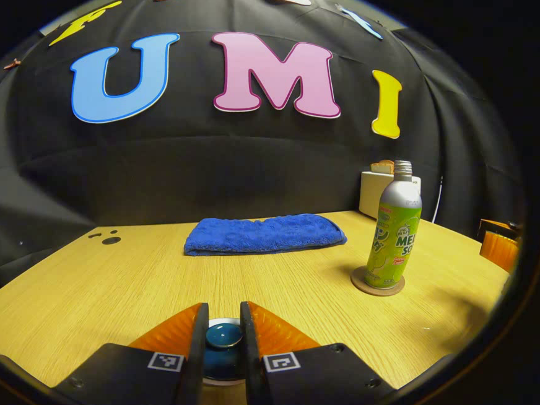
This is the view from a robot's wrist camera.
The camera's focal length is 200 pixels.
- Checking: how far is point <116, 285> from my camera right now?
(A) 216 millimetres (B) 374 millimetres
- (A)
- Tell me how far it is between point <121, 182> and point <326, 326>.
(A) 1164 millimetres (B) 137 millimetres (C) 571 millimetres (D) 280 millimetres
- (C)
- How far back from the lens is point <108, 269>?
(A) 468 millimetres (B) 857 millimetres (C) 256 millimetres (D) 140 millimetres
- (C)
- depth from camera for point <326, 326>
(A) 187 millimetres (B) 125 millimetres
- (A)
- which one closer to camera, point <150, 349> or point <137, 96>?
(A) point <137, 96> (B) point <150, 349>
- (B)
- What's the depth to point <72, 207>?
(A) 631 millimetres (B) 379 millimetres (C) 1049 millimetres
- (B)
- Point <121, 182> is how far from the camera?
(A) 147 millimetres (B) 421 millimetres (C) 249 millimetres (D) 711 millimetres
- (B)
